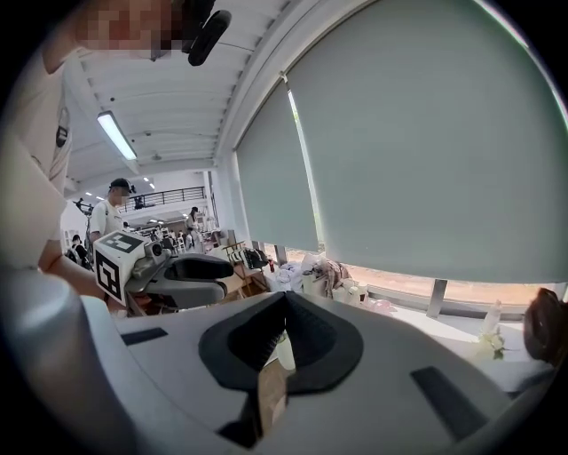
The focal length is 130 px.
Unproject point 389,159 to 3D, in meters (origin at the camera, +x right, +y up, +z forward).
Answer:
(0.565, 0.348, 0.571)

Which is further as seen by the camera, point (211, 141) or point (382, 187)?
point (211, 141)

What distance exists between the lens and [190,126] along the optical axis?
5.664ft

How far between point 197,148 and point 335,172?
3106 millimetres

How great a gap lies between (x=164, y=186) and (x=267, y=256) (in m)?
7.066

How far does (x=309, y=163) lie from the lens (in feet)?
3.426

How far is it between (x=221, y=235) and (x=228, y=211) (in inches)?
50.14

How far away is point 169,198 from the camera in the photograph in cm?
539.9

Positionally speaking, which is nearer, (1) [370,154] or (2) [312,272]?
(1) [370,154]

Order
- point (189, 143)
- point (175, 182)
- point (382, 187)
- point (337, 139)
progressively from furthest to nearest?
point (175, 182) → point (189, 143) → point (337, 139) → point (382, 187)

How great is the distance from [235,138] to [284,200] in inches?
66.99

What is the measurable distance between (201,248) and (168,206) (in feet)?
13.743

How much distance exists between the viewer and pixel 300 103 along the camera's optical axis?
37.12 inches

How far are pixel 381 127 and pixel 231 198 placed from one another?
97.25 inches

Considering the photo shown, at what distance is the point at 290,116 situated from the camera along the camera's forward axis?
107.9 cm

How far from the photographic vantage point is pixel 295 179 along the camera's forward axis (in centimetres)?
121.7

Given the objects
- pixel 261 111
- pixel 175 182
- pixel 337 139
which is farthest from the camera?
pixel 175 182

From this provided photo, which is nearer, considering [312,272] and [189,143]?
[312,272]

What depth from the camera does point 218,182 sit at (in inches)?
123.62

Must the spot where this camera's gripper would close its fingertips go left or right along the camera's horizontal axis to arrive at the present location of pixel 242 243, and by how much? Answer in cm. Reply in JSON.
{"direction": "left", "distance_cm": 74.9}

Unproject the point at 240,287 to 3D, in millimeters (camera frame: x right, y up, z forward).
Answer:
(-481, -702, 1358)

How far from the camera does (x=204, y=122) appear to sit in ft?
5.780

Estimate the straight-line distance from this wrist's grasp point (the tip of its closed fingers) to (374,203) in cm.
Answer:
82.1

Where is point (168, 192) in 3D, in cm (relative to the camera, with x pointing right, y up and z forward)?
(-579.4, 157.4, 532.4)

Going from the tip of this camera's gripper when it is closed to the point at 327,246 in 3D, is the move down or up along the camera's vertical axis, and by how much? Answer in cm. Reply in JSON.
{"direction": "down", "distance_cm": 13.4}

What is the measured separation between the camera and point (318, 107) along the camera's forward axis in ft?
2.712

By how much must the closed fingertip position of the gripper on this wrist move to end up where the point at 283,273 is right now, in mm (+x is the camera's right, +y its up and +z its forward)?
(-4, -520, 1392)
